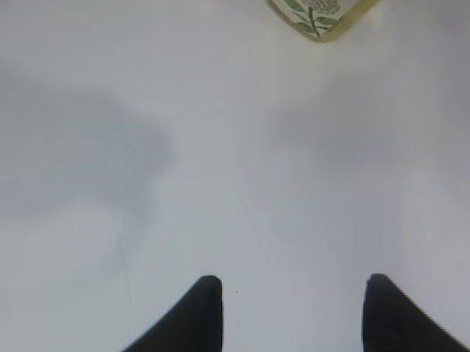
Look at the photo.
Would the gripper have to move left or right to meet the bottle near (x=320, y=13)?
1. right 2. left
1
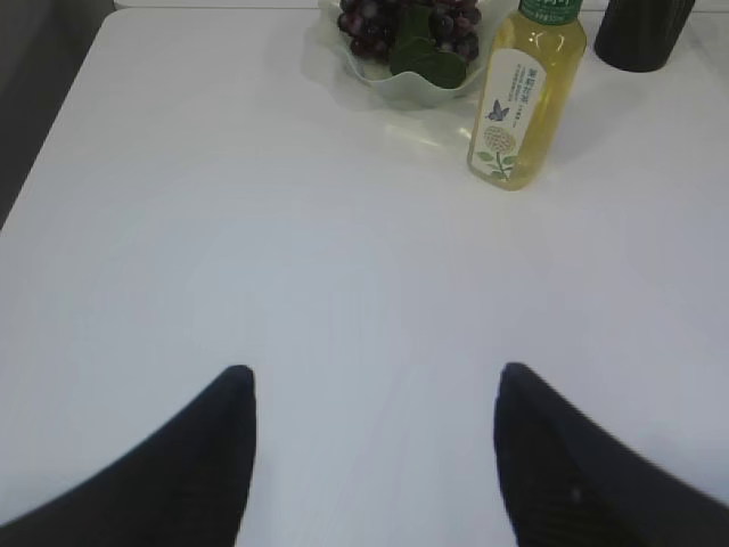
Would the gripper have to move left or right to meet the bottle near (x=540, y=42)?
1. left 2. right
2
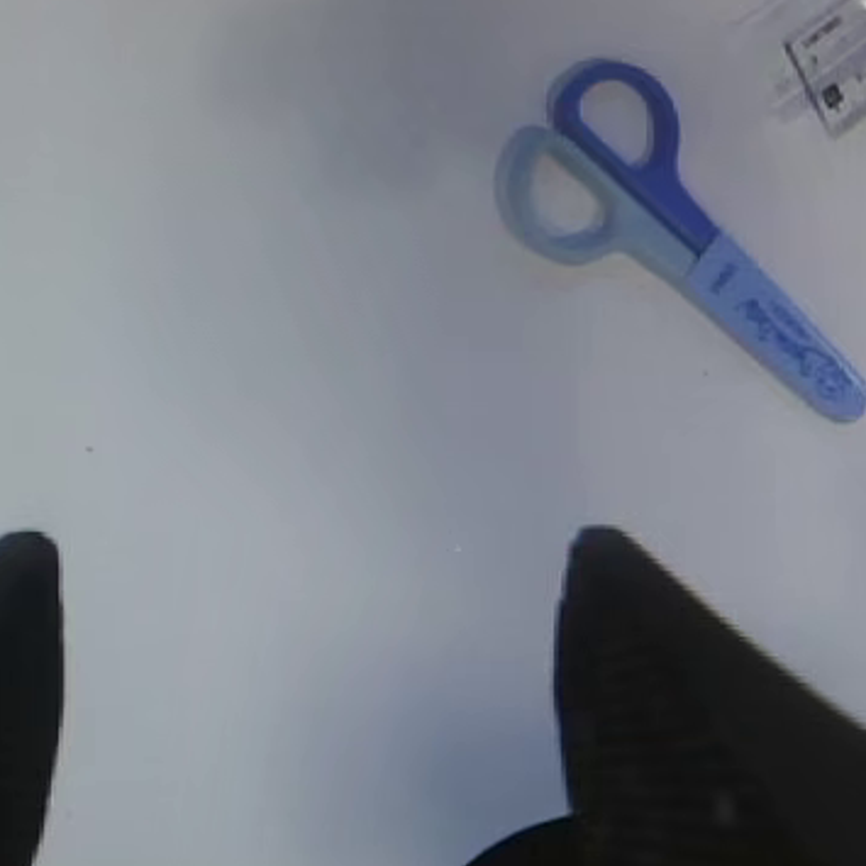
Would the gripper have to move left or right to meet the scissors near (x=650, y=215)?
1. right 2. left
1
